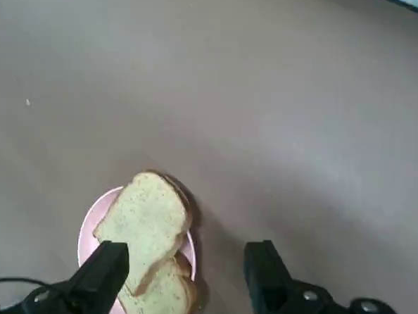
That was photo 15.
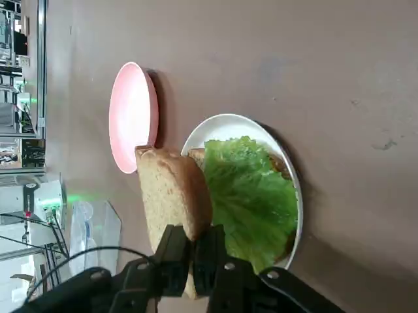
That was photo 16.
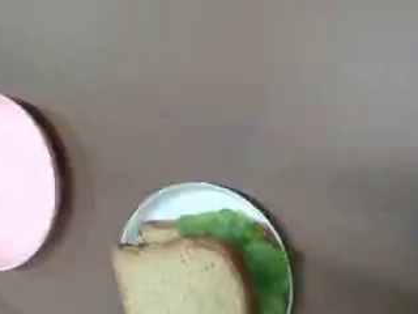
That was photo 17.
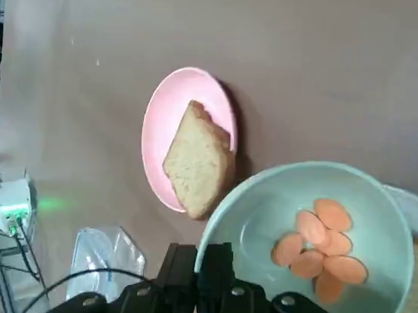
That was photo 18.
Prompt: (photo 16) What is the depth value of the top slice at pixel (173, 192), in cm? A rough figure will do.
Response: 14 centimetres

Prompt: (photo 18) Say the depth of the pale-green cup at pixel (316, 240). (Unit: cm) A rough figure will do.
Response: 17 centimetres

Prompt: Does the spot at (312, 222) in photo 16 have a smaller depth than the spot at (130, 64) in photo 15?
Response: yes

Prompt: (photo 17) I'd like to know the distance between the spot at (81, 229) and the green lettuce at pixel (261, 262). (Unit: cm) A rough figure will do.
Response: 23 centimetres

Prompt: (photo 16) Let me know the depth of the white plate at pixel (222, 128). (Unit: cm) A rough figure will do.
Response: 28 centimetres

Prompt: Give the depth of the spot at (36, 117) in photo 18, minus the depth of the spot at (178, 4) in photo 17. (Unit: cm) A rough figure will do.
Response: 55 centimetres

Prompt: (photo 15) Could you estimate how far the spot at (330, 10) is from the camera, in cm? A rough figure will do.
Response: 34 centimetres

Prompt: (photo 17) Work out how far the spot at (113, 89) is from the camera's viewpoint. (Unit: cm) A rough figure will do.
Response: 54 centimetres

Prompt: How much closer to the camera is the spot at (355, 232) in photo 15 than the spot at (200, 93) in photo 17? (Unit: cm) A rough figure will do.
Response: 18 centimetres

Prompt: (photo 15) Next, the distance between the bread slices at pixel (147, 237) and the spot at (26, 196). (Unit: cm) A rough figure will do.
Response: 31 centimetres

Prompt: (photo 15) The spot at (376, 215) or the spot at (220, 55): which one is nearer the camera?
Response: the spot at (376, 215)

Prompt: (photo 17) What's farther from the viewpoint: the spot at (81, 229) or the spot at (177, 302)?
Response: the spot at (81, 229)

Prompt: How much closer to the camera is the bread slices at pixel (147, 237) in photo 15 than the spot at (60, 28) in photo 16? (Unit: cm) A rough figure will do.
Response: 80 centimetres

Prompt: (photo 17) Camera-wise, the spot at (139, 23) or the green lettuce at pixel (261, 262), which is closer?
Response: the green lettuce at pixel (261, 262)

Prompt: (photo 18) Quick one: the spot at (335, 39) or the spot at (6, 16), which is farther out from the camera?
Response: the spot at (6, 16)

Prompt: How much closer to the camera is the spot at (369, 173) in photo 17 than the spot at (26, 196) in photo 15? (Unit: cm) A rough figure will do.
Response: 9 centimetres

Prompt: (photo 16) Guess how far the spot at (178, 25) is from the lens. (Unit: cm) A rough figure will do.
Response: 37 centimetres

